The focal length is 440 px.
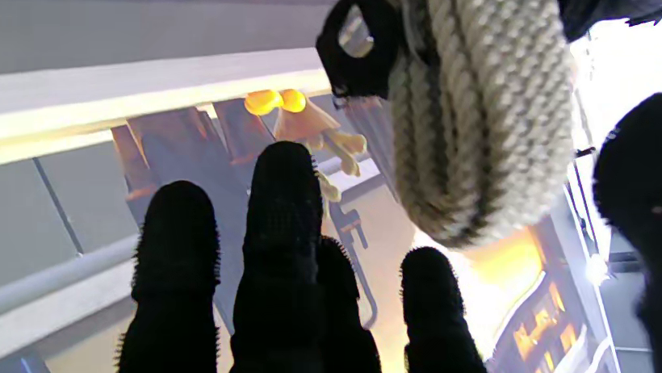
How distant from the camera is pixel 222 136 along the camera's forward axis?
0.481 m

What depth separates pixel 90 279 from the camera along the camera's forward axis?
356mm

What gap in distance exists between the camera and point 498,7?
0.096m

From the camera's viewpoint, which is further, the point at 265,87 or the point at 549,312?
the point at 549,312

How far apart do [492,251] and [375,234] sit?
0.350 metres

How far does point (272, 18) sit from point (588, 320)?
3.469 ft

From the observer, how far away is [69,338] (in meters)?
0.334

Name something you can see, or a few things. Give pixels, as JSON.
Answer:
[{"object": "coil", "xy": [481, 117]}]

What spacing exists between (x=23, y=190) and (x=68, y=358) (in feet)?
0.439

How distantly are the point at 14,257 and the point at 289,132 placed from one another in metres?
0.309

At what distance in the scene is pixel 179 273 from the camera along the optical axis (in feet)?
0.348

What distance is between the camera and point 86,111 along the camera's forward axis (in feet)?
1.290

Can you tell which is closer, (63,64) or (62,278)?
(62,278)

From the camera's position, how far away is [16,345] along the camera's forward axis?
1.027 feet

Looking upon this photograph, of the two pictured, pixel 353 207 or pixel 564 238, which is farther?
pixel 564 238

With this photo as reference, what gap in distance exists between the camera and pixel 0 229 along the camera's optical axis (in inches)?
12.91

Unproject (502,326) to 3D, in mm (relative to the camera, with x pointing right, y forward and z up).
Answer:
(320, 797, -261)

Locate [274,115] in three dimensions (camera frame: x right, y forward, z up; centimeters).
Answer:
(-6.7, 54.0, 8.5)
